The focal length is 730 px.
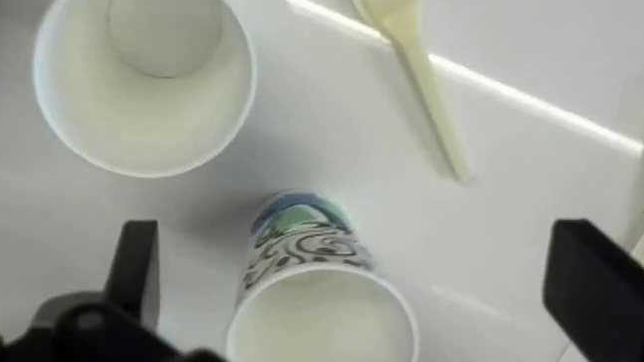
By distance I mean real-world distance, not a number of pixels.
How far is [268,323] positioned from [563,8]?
0.231 m

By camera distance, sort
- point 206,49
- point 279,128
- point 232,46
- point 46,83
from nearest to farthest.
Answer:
point 46,83 < point 232,46 < point 206,49 < point 279,128

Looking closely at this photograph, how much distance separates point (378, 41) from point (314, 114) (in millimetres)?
53

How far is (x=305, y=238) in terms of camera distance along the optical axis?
35.2cm

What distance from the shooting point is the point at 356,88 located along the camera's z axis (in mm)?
409

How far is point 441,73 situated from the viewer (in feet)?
1.353

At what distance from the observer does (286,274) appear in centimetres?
31.9

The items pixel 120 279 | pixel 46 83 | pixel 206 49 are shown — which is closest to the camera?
pixel 120 279

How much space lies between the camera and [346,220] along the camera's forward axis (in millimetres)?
413

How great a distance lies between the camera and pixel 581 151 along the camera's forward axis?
0.441 m

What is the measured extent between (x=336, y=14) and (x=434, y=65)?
0.062 metres

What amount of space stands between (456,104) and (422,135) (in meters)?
0.025

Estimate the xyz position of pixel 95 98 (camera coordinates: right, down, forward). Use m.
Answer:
(-0.102, -0.037, 0.317)

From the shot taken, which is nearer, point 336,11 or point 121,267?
point 121,267

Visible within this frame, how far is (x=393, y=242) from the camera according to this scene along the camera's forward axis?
450 millimetres

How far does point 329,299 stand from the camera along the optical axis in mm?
337

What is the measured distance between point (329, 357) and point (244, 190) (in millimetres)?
122

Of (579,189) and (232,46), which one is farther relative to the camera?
(579,189)

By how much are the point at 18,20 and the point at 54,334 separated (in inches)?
11.99

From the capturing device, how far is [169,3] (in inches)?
14.49

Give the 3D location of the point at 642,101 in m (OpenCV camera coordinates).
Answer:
(0.176, -0.045, 0.433)

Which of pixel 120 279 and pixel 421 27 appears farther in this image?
pixel 421 27

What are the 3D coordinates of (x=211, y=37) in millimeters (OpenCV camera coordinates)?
(-59, -76, 378)
